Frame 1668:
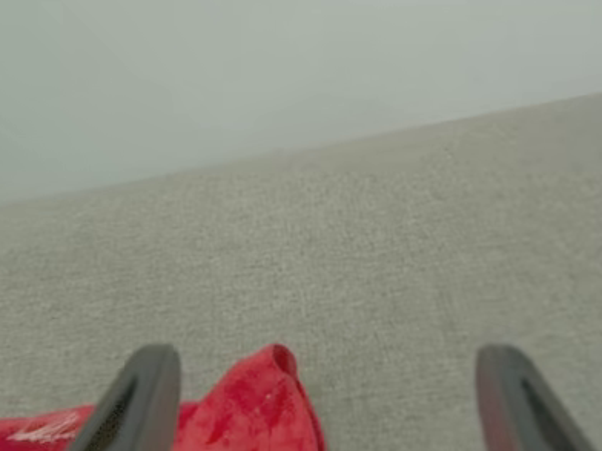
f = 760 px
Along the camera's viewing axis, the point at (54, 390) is 0.245 meters out.
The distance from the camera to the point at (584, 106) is 0.386 meters.
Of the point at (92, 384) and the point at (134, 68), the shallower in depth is the point at (92, 384).
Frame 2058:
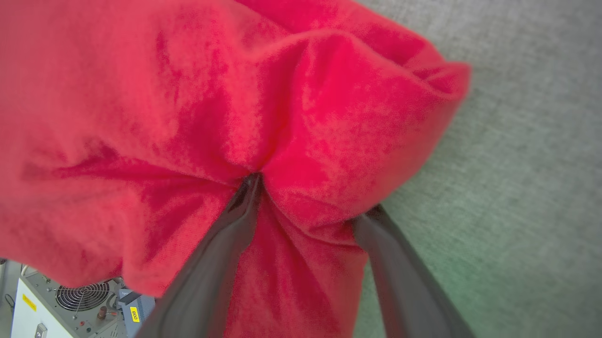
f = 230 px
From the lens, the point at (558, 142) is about 0.061 meters away.
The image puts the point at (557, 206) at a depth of 0.064 meters.
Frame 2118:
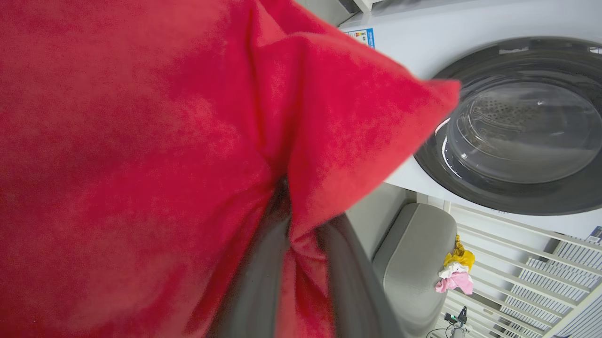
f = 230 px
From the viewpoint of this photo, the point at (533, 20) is 0.322 meters away.
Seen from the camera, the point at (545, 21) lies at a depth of 0.313 meters.
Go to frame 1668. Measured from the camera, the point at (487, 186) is 0.313 meters away.
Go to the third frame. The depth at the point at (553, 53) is 0.316 meters.
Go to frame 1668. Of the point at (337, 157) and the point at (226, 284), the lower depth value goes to the point at (226, 284).
